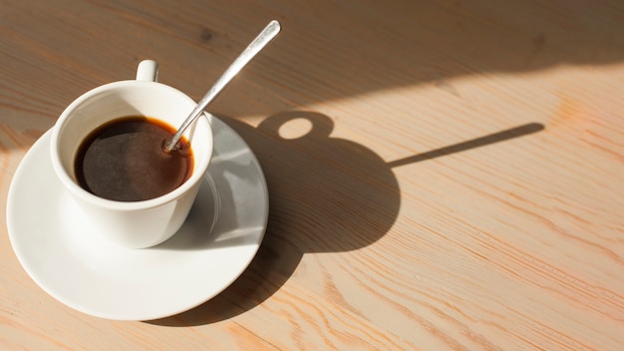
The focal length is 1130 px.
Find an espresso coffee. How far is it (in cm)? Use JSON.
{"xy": [132, 160], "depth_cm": 58.6}
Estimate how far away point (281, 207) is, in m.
0.643
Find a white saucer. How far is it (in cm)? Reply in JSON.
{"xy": [139, 268], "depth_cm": 58.9}
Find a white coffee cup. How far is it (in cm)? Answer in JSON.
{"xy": [120, 106], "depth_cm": 59.1}
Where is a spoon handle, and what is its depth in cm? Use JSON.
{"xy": [226, 79], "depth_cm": 57.1}
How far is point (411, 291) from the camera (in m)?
0.621
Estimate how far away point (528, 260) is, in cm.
63.9
